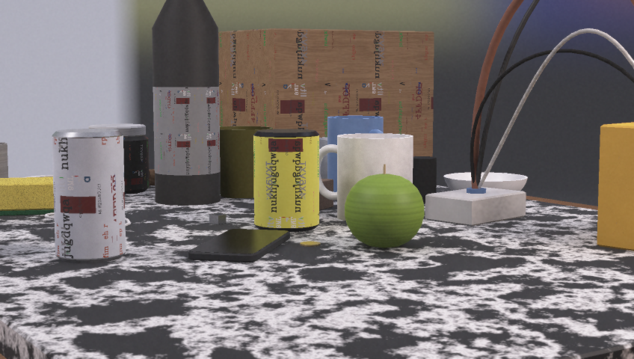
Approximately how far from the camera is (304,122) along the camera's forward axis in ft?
11.519

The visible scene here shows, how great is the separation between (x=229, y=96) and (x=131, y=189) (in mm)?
2287

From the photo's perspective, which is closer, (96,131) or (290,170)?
(96,131)

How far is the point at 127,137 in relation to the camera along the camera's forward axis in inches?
56.81

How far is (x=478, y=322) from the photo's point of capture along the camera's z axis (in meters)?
0.726

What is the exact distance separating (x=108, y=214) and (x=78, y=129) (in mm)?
92

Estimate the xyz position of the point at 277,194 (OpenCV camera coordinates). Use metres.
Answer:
(-0.043, 0.017, 1.113)

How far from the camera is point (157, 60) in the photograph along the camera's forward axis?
1329 millimetres

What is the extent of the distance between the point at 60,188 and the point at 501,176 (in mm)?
693

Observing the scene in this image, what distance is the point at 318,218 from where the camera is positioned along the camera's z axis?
1142mm

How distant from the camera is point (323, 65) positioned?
11.583ft

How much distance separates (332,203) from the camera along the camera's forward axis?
1316 millimetres

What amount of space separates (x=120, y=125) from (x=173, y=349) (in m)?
0.863

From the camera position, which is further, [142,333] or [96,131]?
[96,131]

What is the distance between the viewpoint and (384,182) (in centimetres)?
99.9

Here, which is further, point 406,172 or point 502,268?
point 406,172

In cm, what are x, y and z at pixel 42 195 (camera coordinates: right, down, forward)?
(-33.9, 2.0, 125.0)
